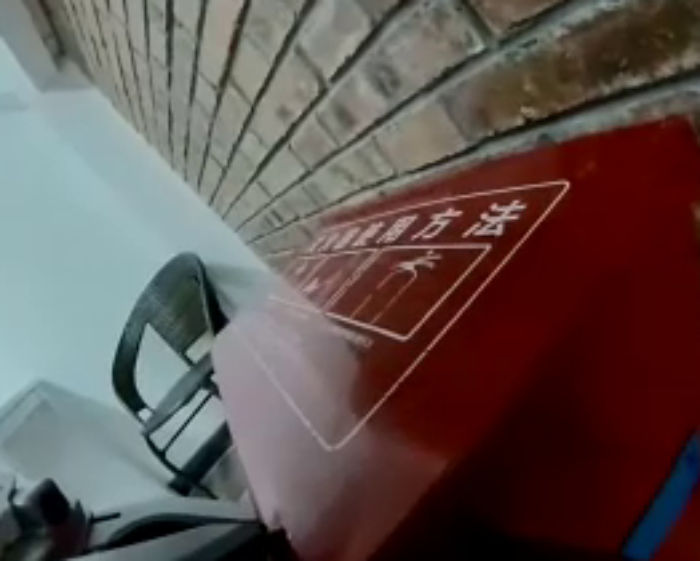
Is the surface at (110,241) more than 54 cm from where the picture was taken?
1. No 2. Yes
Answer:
2
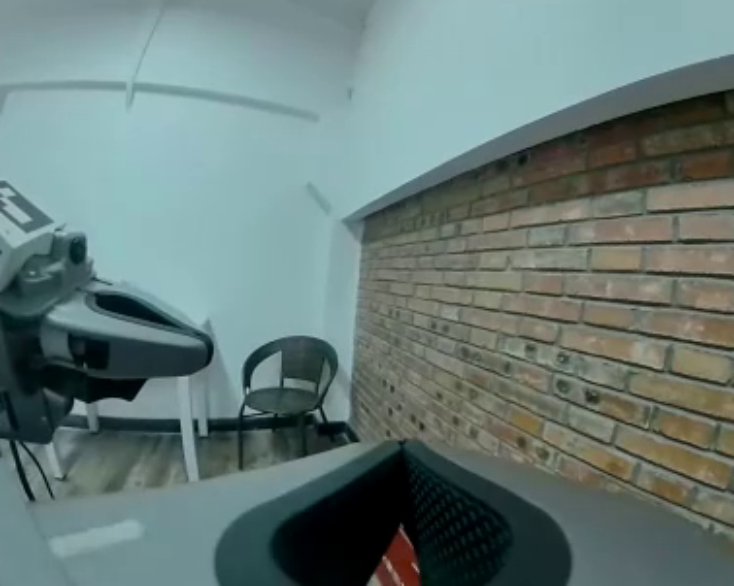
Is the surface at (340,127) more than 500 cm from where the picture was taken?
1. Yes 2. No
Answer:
2
